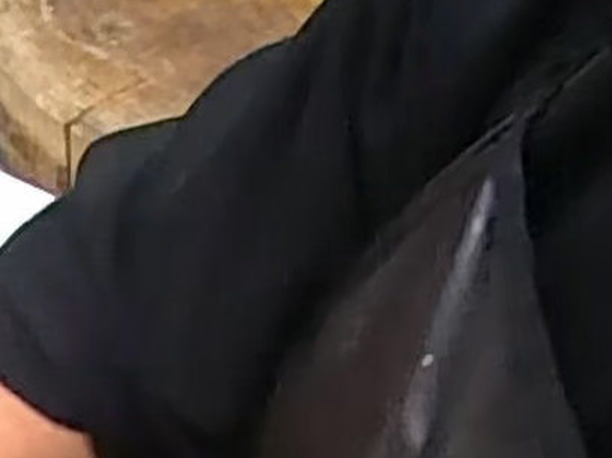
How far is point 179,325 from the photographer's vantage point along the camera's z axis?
1.042 feet

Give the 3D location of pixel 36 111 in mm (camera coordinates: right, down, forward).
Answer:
(-137, -60, 590)

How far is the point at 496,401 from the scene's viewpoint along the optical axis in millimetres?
208

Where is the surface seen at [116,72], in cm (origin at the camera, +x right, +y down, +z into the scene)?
(-9.8, -8.1, 60.5)

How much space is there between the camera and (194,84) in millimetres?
606

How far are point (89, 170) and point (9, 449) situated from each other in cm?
9.2

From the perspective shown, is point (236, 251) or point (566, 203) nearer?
point (566, 203)

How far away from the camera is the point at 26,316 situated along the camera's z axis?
34.5 cm

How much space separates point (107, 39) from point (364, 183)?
0.375 metres

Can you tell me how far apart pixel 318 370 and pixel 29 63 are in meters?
0.369

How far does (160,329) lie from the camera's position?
32.1 cm

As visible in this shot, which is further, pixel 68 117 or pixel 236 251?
pixel 68 117

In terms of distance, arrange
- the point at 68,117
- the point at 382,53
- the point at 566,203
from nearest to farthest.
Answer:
the point at 566,203 < the point at 382,53 < the point at 68,117

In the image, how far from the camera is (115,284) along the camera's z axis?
1.078ft

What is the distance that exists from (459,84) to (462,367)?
73 millimetres

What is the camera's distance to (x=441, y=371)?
22.5 centimetres

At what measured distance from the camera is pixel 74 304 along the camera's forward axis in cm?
33.6

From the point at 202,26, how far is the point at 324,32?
0.334 metres

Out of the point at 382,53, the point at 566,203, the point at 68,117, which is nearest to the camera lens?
the point at 566,203

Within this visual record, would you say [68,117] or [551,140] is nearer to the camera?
[551,140]

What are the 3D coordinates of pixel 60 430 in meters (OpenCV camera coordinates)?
(-0.072, 0.060, 0.343)

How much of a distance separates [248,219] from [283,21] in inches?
14.18

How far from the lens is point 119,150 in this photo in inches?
14.51
